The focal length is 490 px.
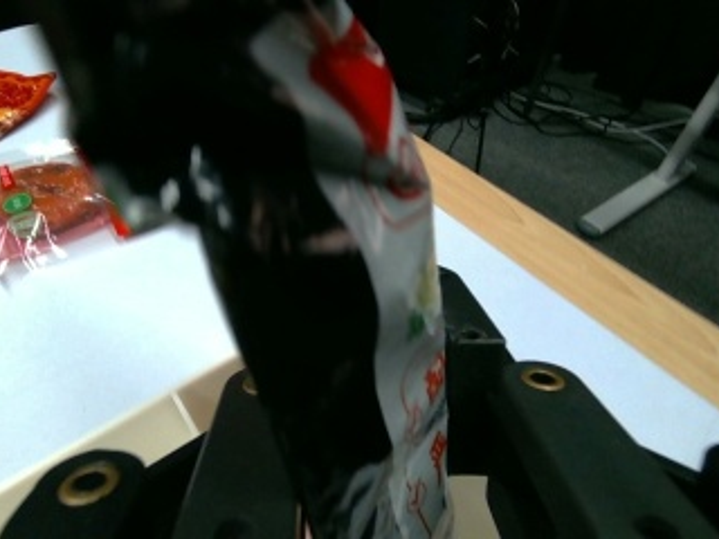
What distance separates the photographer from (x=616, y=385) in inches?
10.35

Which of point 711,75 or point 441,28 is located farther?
point 711,75

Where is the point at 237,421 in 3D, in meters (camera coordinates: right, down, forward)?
(-0.017, 0.021, 0.067)

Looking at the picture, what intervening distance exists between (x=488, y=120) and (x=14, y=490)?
5.727ft

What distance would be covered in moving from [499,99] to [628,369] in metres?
1.68

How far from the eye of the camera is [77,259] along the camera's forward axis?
0.29 m

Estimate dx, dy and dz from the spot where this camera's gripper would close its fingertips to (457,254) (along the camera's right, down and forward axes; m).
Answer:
(0.060, -0.016, 0.206)

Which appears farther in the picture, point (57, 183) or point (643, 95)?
point (643, 95)

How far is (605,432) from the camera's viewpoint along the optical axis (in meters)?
0.06

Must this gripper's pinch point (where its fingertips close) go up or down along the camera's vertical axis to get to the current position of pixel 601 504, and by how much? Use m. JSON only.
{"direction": "down", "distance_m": 0.018}

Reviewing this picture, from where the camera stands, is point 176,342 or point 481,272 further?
point 481,272

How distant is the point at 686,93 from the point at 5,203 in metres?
2.02

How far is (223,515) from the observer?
0.05m

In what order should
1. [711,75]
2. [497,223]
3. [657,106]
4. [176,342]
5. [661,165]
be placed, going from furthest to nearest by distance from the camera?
1. [657,106]
2. [711,75]
3. [661,165]
4. [497,223]
5. [176,342]

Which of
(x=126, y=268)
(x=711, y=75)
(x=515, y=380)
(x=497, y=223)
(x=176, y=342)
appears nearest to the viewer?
(x=515, y=380)

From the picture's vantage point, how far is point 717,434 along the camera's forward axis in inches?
9.80

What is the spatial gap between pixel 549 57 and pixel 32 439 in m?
1.61

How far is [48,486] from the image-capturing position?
0.06 metres

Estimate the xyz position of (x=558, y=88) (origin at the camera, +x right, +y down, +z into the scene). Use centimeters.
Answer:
(73.7, -67.5, 186.0)

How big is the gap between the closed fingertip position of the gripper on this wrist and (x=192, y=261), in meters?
0.22

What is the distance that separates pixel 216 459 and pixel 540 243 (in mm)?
329

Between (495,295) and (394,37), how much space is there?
58.58 inches

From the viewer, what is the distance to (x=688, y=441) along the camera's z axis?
0.803 feet

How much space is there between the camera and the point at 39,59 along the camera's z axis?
0.46 meters

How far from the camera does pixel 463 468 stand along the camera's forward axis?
80 mm

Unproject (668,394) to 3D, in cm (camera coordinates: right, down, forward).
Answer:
(16.0, 6.5, 26.2)

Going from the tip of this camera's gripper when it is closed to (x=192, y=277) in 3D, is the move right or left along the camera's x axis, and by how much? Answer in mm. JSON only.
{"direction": "left", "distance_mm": 104}
